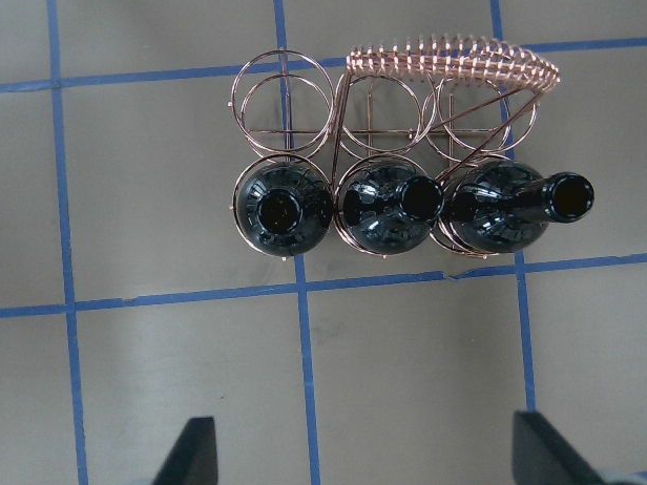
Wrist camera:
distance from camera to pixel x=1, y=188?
about 51.1 cm

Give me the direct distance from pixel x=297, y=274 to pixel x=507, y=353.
about 24.0 cm

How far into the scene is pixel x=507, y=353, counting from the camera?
about 52.2 cm

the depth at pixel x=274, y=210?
about 26.4 cm

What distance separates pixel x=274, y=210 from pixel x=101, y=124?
about 34.2 cm

